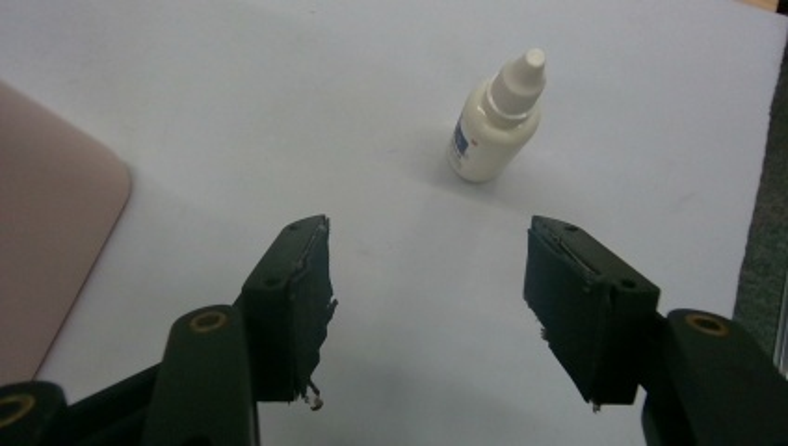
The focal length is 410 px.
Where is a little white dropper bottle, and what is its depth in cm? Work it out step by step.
Pixel: (495, 119)
Endpoints: (473, 91), (530, 139)
Size in the image = sqrt((530 - 473)^2 + (139 - 91)^2) = 75 px
Actual size ≈ 3.0 cm
Distance = focal length * actual size / size in the image = 410 * 3.0 / 75 = 16.4 cm
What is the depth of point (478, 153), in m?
0.176
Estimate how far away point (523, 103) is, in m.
0.145
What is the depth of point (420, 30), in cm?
22.6
